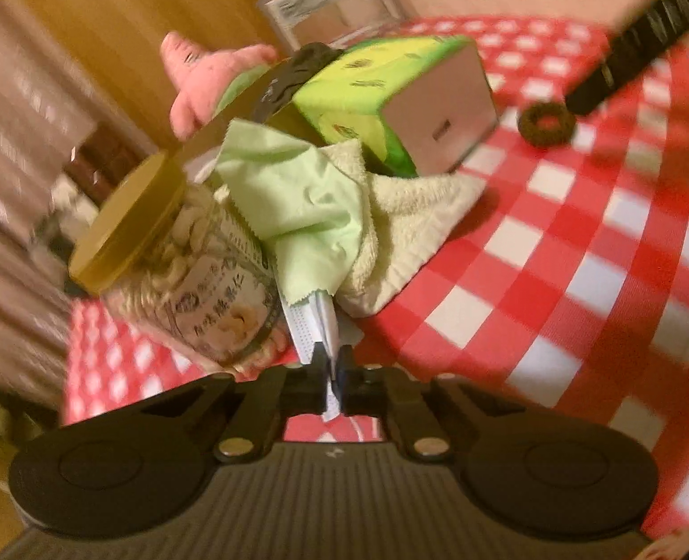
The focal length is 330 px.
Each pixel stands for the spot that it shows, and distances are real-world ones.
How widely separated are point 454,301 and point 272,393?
119 mm

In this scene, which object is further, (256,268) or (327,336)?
(256,268)

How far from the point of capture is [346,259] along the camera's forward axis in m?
0.184

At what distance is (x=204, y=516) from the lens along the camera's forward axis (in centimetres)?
4.0

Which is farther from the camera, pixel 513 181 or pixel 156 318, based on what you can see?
pixel 513 181

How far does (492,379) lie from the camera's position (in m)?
0.140

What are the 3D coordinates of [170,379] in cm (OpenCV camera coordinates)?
(-15.2, 8.8, 25.7)

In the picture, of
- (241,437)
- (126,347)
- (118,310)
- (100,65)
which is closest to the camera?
(241,437)

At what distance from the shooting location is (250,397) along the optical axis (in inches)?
3.23

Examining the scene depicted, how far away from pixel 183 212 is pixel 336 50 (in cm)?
25.8

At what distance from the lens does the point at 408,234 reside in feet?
0.645

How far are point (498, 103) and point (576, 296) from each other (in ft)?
0.613

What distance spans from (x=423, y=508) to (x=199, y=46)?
665 millimetres

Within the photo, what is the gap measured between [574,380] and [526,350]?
0.029 m

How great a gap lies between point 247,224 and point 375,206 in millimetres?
80

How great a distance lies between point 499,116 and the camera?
22.6 centimetres

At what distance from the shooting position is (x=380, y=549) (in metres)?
0.036

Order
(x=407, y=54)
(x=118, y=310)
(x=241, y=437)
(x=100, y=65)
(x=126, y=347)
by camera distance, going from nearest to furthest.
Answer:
1. (x=241, y=437)
2. (x=118, y=310)
3. (x=407, y=54)
4. (x=126, y=347)
5. (x=100, y=65)

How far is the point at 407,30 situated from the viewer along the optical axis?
430 millimetres

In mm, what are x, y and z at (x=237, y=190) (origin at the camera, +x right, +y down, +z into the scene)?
(-67, -56, 197)

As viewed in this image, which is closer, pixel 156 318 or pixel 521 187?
pixel 156 318

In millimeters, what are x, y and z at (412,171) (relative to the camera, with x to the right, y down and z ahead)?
(44, -69, 204)

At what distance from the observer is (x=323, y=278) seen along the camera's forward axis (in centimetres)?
17.6
